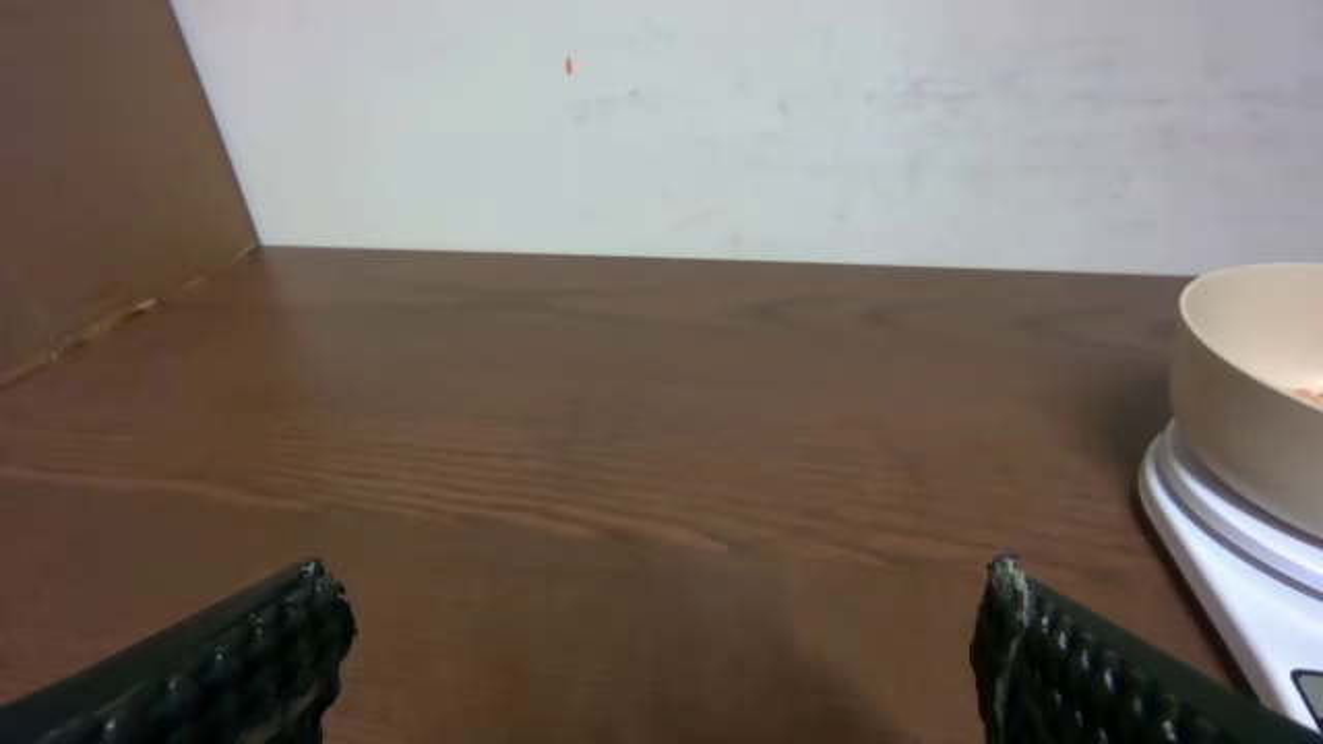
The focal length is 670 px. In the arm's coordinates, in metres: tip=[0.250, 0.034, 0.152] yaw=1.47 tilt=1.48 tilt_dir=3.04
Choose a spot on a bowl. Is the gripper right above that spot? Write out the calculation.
Bowl: pixel (1255, 393)
Spot straight below the gripper: below the image
Offset right in the image: about 0.218 m
Offset up in the image: about 0.143 m
Image right, in the arm's axes = (cos(yaw), sin(yaw)) = (cos(1.47), sin(1.47)) = (0.101, 0.995)
Image up, in the arm's axes = (-sin(yaw), cos(yaw)) = (-0.995, 0.101)
Move = offset right * image right + offset up * image up = 0.218 * (0.101, 0.995) + 0.143 * (-0.995, 0.101) = (-0.120, 0.231) m
Goal = tip + move = (0.250, 0.034) + (-0.120, 0.231) = (0.130, 0.265) m
Distance to move = sqrt((-0.120)^2 + 0.231^2) = 0.260 m
Lined up (within 0.02 m)? 0.260 >= 0.02, so no
